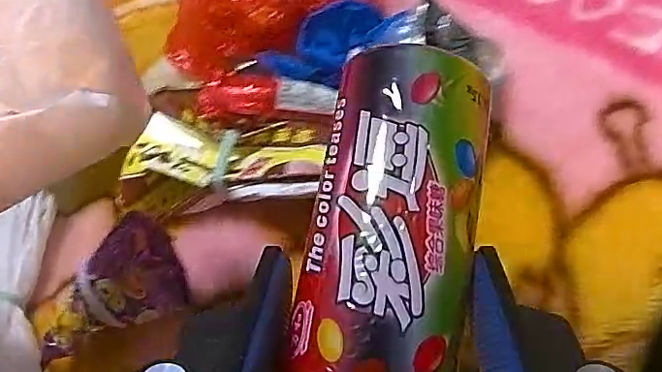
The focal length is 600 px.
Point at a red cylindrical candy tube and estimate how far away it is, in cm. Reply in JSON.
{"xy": [385, 267], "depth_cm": 9.4}
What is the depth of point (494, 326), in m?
0.089
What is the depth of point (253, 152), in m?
0.243
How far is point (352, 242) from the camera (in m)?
0.096
